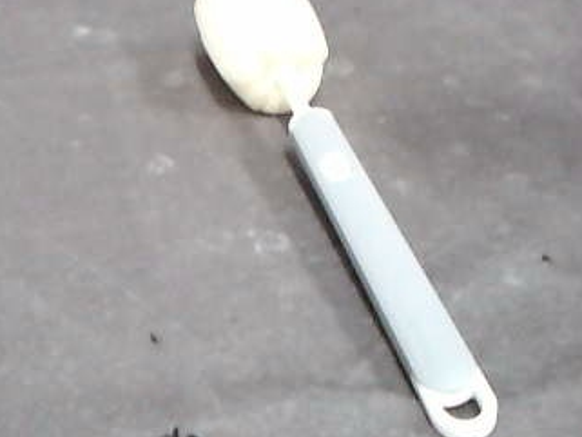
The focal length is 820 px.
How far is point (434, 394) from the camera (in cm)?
24.8
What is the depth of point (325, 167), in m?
0.320
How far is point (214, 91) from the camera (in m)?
0.415
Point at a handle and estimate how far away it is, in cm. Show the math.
Pixel: (441, 365)
Edges: (365, 287), (417, 261)
Size in pixels = sqrt((417 - 365)**2 + (287 - 261)**2) = 58 px
Real size ~ 1.9 cm
Distance from the camera = focal length * real size / size in pixels = 820 * 1.9 / 58 = 26.9 cm
